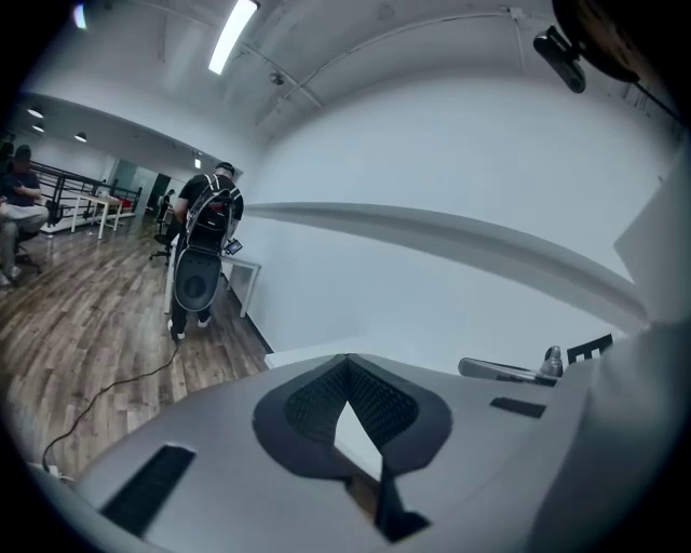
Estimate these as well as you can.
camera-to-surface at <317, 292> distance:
123.6 cm
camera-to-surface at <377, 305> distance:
93.0 cm
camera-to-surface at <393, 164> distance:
85.3 cm
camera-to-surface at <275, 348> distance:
144.5 cm
